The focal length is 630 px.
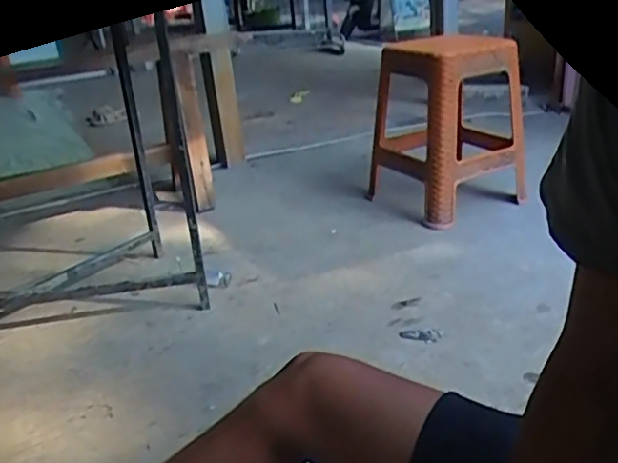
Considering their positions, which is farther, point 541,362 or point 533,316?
point 533,316

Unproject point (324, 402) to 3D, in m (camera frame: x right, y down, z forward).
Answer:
(0.017, 0.187, 0.688)

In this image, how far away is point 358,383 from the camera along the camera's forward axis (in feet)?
2.293

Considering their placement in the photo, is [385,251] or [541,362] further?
[385,251]

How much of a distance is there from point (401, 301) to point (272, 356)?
319 millimetres

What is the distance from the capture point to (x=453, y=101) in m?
1.583

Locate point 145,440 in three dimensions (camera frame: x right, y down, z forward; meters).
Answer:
(-0.265, 0.339, 1.021)

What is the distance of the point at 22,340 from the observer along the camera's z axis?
130.3 centimetres

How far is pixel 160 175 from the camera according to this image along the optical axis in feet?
6.179

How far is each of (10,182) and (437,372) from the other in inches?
44.69

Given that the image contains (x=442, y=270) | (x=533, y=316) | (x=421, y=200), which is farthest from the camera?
(x=421, y=200)

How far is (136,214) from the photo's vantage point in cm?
186.1

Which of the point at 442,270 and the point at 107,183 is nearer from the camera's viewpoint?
the point at 442,270

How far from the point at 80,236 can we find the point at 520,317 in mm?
1184

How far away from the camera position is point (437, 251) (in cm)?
156.9

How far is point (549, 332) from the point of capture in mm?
1218

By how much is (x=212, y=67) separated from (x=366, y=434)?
5.084 ft

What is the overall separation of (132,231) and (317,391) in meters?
1.304

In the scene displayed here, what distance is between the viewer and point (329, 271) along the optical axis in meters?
1.539

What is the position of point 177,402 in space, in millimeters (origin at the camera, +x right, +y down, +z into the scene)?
(-228, 298, 1098)

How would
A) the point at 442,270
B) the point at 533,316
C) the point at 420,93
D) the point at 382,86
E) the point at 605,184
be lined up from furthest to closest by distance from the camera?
1. the point at 420,93
2. the point at 382,86
3. the point at 442,270
4. the point at 533,316
5. the point at 605,184

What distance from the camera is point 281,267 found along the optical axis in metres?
1.585

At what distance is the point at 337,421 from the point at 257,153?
1.699m
